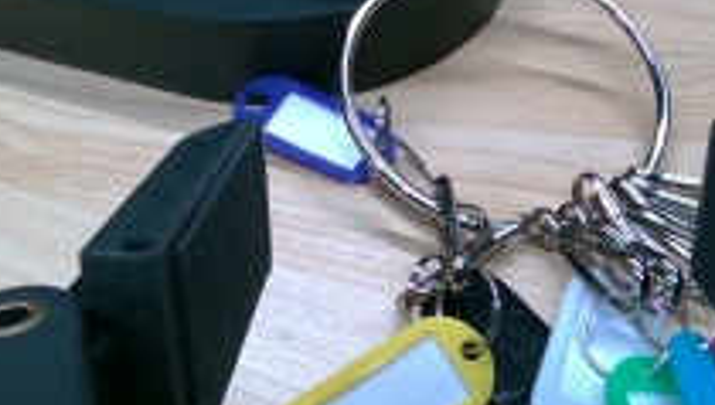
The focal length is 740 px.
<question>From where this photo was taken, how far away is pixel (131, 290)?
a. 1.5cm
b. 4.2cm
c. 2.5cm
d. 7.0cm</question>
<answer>d. 7.0cm</answer>
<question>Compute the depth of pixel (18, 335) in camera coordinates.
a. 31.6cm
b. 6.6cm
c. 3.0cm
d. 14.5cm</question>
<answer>b. 6.6cm</answer>
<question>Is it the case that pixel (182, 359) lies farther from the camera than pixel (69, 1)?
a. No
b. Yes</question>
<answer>a. No</answer>
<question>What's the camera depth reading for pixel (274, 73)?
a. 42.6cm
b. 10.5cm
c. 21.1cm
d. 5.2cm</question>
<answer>c. 21.1cm</answer>
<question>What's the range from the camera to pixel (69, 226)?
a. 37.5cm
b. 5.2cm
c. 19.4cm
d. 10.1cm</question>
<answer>c. 19.4cm</answer>
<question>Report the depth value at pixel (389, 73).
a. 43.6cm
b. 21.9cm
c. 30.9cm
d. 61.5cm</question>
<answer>b. 21.9cm</answer>
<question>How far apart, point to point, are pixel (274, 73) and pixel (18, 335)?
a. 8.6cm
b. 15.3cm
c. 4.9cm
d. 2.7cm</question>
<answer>b. 15.3cm</answer>
